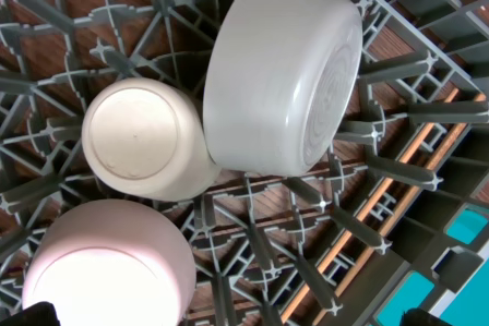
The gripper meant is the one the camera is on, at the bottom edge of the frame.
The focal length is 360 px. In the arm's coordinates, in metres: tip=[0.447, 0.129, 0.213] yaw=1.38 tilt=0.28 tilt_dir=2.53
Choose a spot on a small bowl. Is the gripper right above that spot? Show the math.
Small bowl: at (288, 45)
Spot straight below the gripper: (201, 191)
Gap right in the image ≈ 0.036 m
Gap up in the image ≈ 0.087 m
Image right, in the arm's axes = (cos(yaw), sin(yaw)) = (cos(1.38), sin(1.38)) = (0.190, 0.982)
Image up, in the arm's axes = (-sin(yaw), cos(yaw)) = (-0.982, 0.190)
Move = gap right × image right + gap up × image up = 0.036 × (0.190, 0.982) + 0.087 × (-0.982, 0.190) = (-0.079, 0.052) m
Goal = tip + move = (0.447, 0.129) + (-0.079, 0.052) = (0.368, 0.181) m
Length of the move = √((-0.079)² + 0.052²) = 0.095 m
Lined up (within 0.02 m)? 0.095 ≥ 0.02, so no
